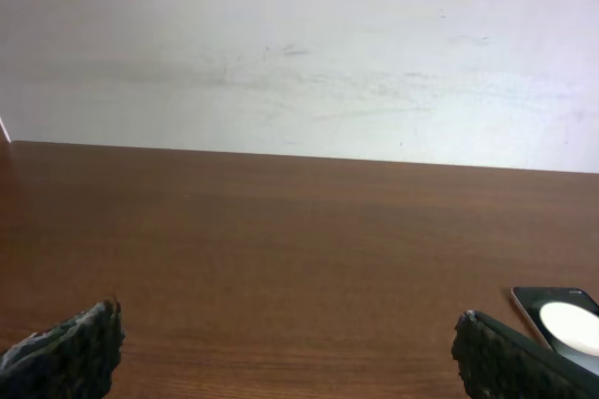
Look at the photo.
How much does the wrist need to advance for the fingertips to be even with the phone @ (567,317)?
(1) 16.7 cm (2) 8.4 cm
1
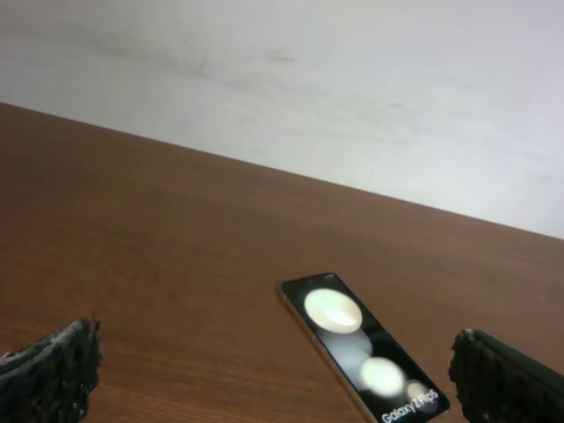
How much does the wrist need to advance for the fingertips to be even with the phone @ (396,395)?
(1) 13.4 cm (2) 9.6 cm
1
